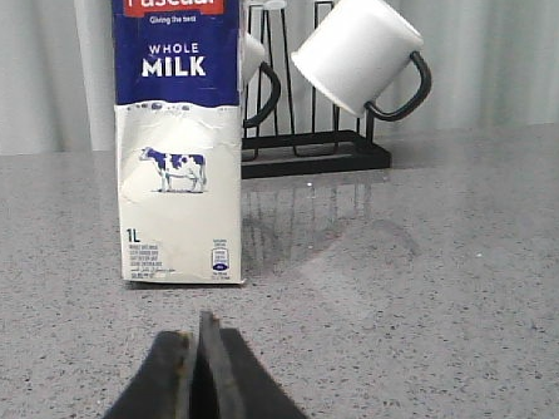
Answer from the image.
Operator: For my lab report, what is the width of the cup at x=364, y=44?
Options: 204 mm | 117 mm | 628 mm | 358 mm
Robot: 117 mm
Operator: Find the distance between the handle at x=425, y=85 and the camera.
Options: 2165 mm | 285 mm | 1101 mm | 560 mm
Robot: 560 mm
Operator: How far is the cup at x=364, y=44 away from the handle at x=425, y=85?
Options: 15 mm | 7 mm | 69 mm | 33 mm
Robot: 69 mm
